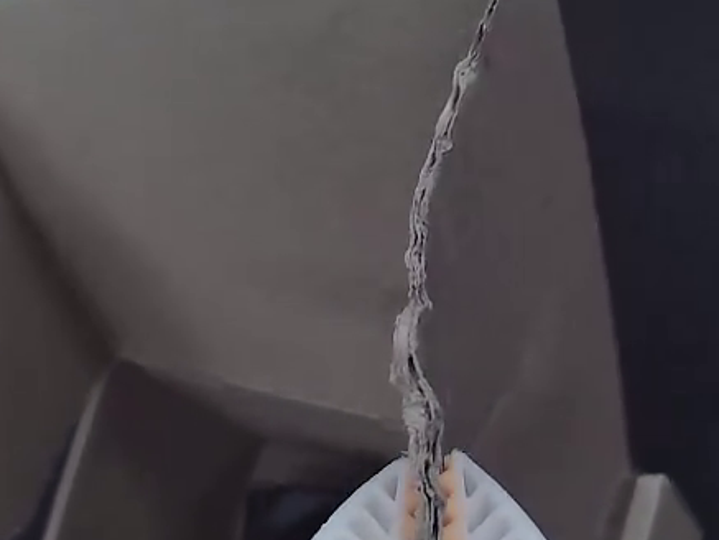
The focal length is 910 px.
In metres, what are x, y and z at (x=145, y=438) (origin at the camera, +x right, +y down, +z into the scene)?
(-0.071, 0.055, 0.288)

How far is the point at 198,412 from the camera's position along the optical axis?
307 millimetres

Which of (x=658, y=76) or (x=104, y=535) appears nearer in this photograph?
(x=104, y=535)

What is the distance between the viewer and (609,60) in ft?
1.181

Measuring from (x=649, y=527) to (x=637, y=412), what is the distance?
9.7 cm

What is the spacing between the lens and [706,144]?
0.321 metres

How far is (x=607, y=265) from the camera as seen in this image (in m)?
0.319

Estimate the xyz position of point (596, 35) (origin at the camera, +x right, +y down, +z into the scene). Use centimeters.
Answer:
(10.1, -10.3, 37.0)

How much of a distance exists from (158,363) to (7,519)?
7.2 centimetres

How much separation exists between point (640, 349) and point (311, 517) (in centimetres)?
12.4

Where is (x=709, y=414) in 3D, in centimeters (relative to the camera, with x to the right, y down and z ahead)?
(11.4, 4.6, 27.6)

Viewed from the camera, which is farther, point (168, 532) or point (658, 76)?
point (658, 76)

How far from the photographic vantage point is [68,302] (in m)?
0.266

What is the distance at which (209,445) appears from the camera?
315 mm

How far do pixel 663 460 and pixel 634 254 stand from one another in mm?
78

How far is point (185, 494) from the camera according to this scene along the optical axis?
0.999 feet

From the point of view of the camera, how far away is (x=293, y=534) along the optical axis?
286mm

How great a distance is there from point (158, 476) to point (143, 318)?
0.201 feet

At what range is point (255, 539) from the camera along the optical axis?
292mm

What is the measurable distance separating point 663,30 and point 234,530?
0.881 ft
